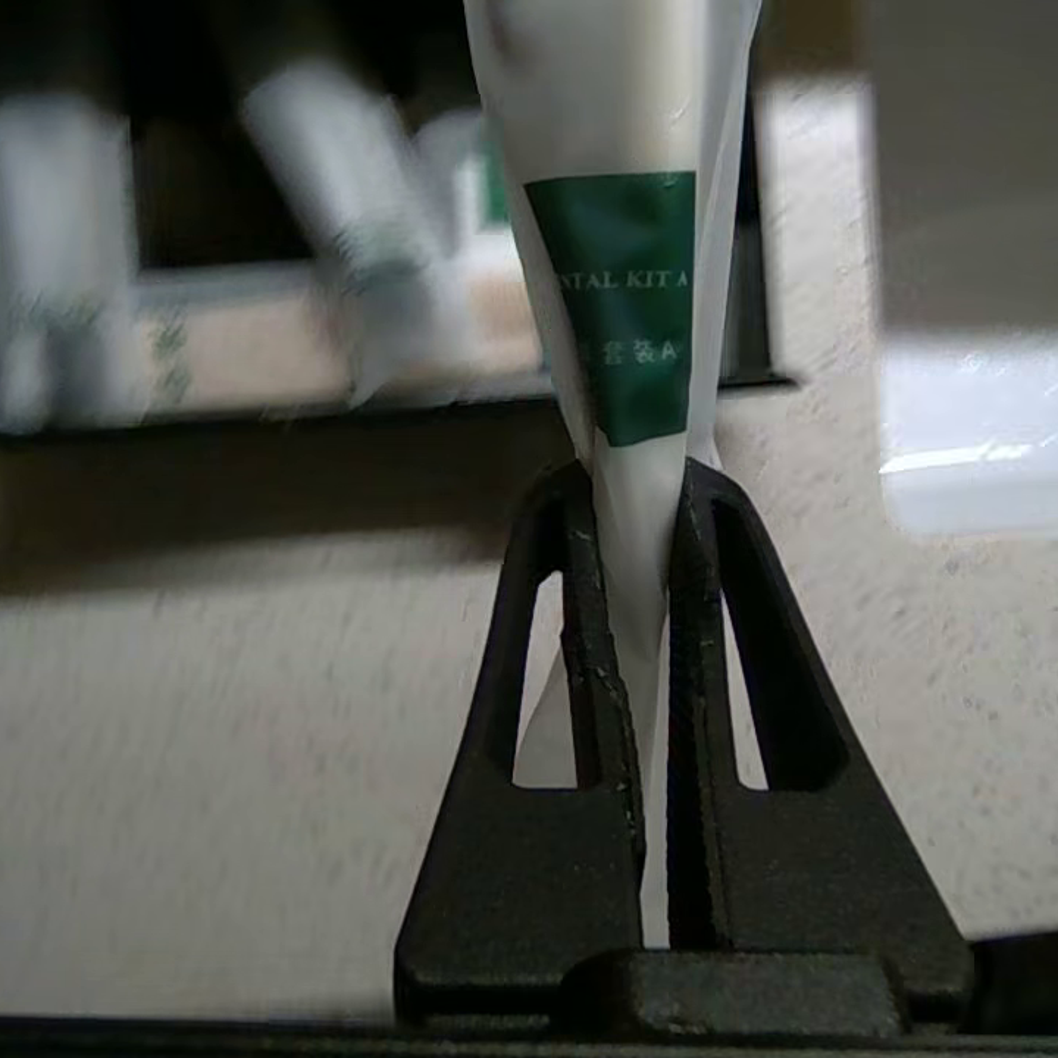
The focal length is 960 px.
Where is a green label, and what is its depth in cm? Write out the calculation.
Position in the image: (613, 218)
Endpoints: (610, 175), (623, 445)
Span in pixels = √((623 - 610)² + (445 - 175)²) = 270 px
True span ≈ 3.1 cm
Depth = focal length · true span / span in pixels = 960 · 3.1 / 270 = 11.0 cm
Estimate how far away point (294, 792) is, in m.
0.281
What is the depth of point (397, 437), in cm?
27.9
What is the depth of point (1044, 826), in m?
0.301
